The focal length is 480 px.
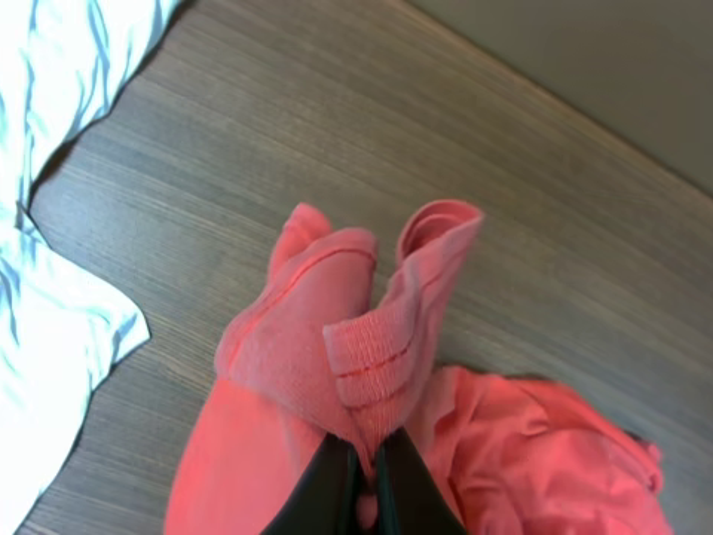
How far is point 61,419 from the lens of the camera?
0.334 meters

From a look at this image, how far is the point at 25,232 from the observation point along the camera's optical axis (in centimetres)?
34.5

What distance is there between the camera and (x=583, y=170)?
0.459 m

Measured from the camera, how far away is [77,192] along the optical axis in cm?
36.1

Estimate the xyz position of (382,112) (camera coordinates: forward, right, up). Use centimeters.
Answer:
(42.2, 2.3, 13.6)

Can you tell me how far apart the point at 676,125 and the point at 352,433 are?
47.4cm

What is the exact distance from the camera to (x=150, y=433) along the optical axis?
35.0 centimetres

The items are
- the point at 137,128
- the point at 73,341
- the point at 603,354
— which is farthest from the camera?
the point at 603,354

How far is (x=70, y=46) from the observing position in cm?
36.0

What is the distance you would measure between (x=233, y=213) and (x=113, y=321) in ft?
0.385

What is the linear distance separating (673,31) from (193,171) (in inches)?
14.71

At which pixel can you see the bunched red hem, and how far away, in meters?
(386, 342), 0.099 meters

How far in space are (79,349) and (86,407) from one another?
0.135ft

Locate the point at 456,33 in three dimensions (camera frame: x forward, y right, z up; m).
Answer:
(0.448, 0.094, 0.220)

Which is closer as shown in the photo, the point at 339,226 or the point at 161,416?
the point at 161,416

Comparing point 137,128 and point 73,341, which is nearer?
point 73,341

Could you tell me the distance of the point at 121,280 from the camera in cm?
35.9

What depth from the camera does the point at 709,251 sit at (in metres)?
0.479
